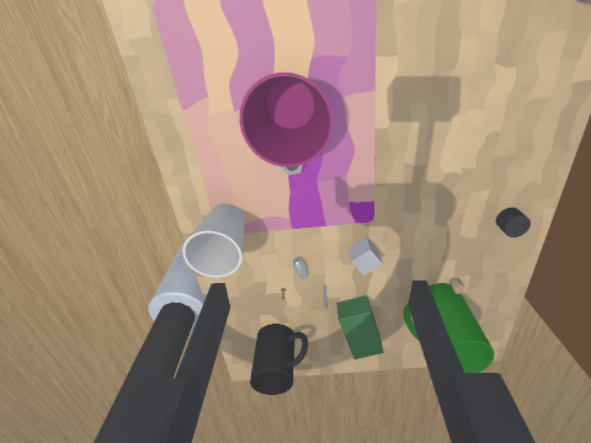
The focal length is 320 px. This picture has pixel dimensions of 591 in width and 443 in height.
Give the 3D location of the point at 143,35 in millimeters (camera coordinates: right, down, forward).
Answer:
(-153, -190, 344)

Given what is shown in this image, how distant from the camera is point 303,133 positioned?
36.3 centimetres

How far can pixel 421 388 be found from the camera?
2144 millimetres

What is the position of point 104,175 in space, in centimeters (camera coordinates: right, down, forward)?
(-77.7, -19.0, 139.9)

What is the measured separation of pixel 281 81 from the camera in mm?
356

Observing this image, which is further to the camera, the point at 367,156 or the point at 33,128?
the point at 33,128

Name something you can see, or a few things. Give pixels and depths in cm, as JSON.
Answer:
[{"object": "plug", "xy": [301, 267], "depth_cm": 47.5}, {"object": "cylinder", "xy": [512, 222], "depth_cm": 41.5}, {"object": "block", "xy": [365, 256], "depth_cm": 44.1}, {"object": "mug", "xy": [459, 329], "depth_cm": 42.7}, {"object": "cup", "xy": [286, 119], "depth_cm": 37.7}]

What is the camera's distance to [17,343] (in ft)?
6.43

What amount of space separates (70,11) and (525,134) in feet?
4.46

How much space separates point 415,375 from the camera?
6.804 ft

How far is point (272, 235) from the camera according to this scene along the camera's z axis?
18.39 inches

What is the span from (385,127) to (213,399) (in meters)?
2.36

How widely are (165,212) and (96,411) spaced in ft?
5.75

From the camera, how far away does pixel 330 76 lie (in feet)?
1.16

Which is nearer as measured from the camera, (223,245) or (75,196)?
(223,245)

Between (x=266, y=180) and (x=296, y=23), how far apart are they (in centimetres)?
17.8

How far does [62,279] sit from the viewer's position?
1.70 meters
